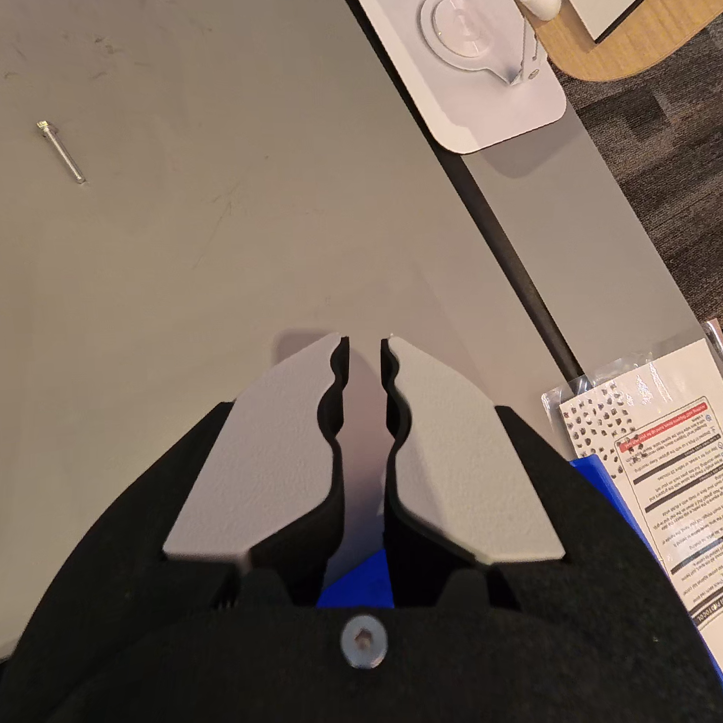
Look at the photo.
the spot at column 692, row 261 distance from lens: 140.8 cm
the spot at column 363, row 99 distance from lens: 35.3 cm
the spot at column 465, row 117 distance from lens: 37.2 cm
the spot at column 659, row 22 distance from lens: 20.8 cm
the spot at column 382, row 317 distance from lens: 32.1 cm
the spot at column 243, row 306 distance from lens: 29.6 cm
